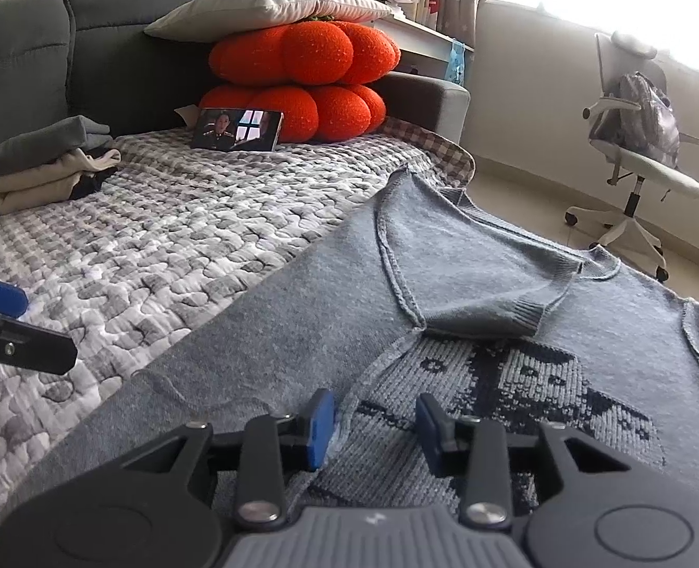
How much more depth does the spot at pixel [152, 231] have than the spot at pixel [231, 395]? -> About 14.1 centimetres.
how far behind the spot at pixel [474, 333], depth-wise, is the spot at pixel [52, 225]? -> About 13.6 centimetres.
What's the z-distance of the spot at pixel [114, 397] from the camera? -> About 14.4 centimetres.
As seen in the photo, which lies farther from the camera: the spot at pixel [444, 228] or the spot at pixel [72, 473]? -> The spot at pixel [444, 228].
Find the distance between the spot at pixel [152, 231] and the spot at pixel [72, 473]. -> About 22.3 centimetres.
